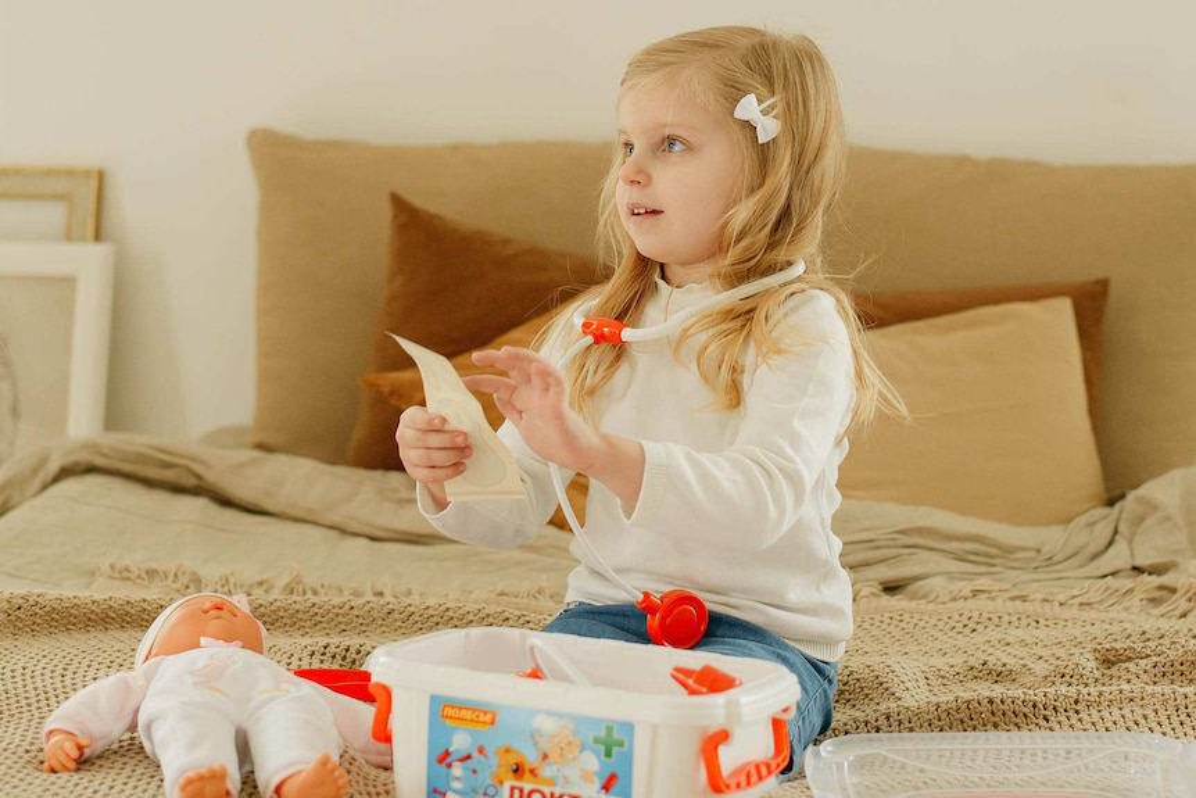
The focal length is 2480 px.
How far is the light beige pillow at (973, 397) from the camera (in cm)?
256.0
